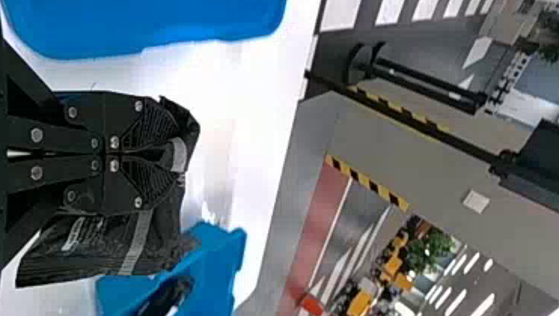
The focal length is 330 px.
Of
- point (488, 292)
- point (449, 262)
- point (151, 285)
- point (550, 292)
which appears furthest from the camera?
point (449, 262)

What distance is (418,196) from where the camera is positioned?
2.410 metres

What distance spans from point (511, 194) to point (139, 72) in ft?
7.718

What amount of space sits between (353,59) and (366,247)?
553.0 centimetres

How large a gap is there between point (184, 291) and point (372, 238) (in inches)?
273.68

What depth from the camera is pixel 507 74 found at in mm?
9710

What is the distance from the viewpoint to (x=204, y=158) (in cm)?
47.4

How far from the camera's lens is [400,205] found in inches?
99.52

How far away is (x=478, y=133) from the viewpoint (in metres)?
2.247

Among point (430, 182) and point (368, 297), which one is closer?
point (430, 182)

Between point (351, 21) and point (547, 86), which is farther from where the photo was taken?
point (547, 86)

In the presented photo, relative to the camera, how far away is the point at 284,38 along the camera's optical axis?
18.51 inches

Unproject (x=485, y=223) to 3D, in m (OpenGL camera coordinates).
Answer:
(1.379, -0.439, -2.163)

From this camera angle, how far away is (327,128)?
8.536 feet

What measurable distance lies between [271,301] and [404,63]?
9.874 ft

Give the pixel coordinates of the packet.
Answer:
(103, 238)

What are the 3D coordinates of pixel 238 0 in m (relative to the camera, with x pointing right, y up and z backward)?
(-0.043, 0.165, -0.338)

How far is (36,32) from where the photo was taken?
0.188 metres
